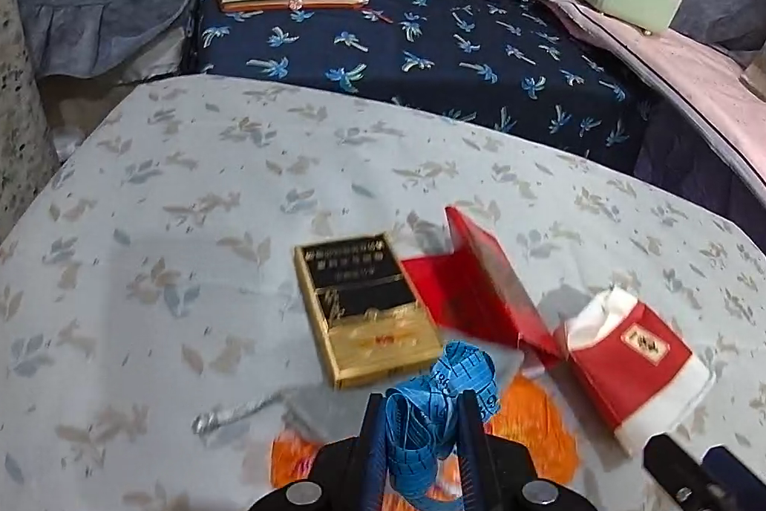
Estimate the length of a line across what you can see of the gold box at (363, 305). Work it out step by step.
Actual size ≈ 5.6 cm
Edges: (309, 321), (414, 292)
Size in pixels = √((414 - 309)² + (321 - 292)²) = 109 px
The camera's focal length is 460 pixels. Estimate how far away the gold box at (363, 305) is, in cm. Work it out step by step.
Depth = focal length · actual size / size in pixels = 460 · 5.6 / 109 = 23.6 cm
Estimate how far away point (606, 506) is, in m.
0.208
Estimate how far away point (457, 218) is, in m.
0.248
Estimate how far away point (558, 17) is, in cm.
76.9
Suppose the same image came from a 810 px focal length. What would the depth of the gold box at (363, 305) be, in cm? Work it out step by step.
Depth = focal length · actual size / size in pixels = 810 · 5.6 / 109 = 41.6 cm
